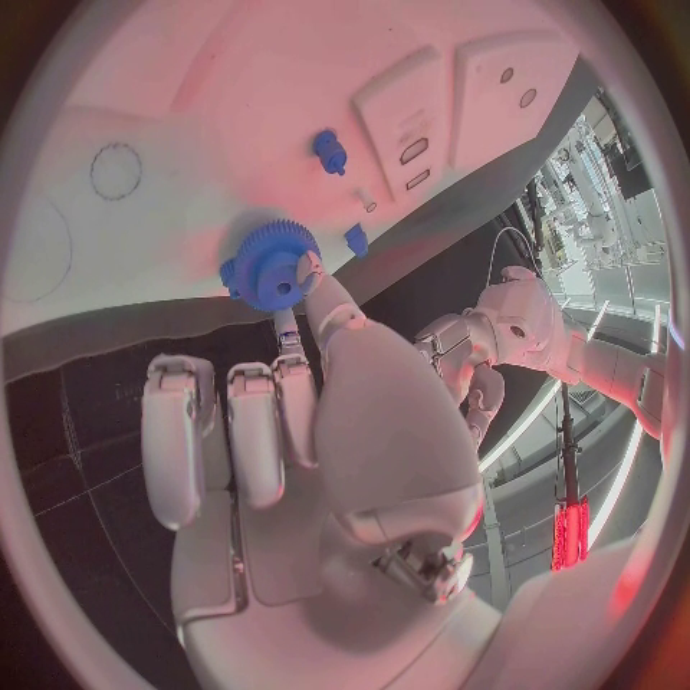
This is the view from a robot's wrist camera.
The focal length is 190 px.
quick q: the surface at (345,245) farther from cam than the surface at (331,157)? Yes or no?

Yes

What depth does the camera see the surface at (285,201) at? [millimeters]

113

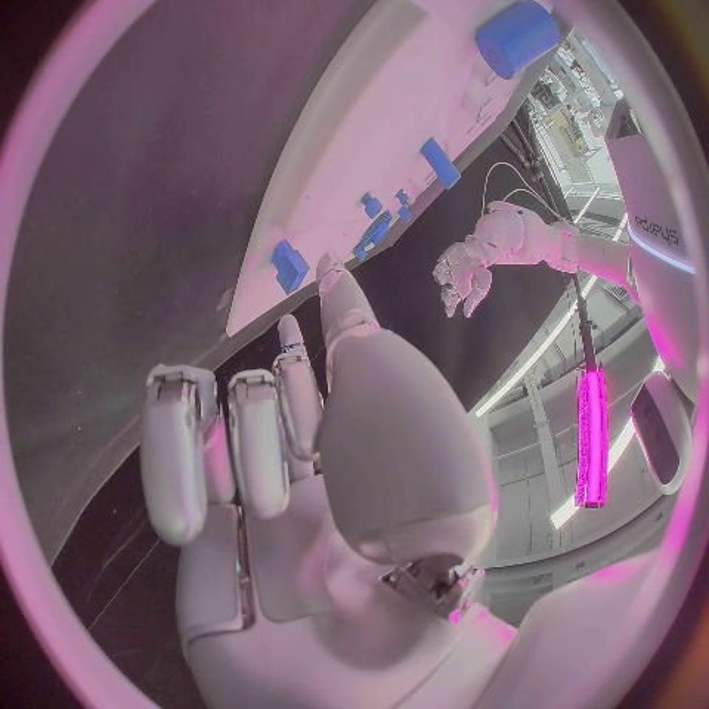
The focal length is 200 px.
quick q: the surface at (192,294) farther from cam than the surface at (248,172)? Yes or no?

Yes

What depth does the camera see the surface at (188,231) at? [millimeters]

62

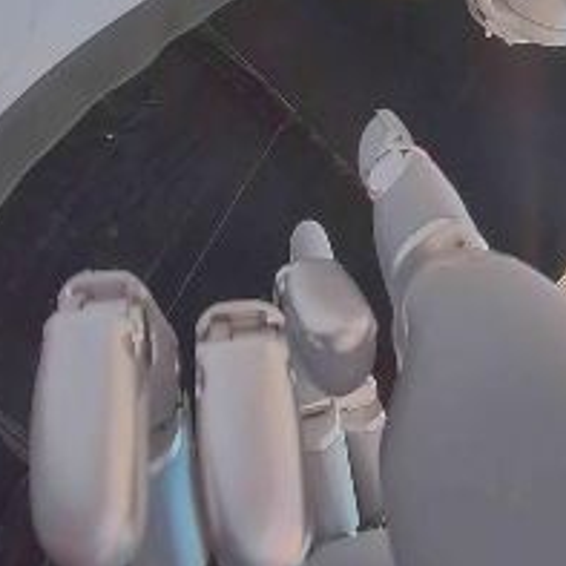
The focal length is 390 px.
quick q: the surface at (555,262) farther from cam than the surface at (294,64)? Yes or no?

Yes

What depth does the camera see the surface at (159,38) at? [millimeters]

380

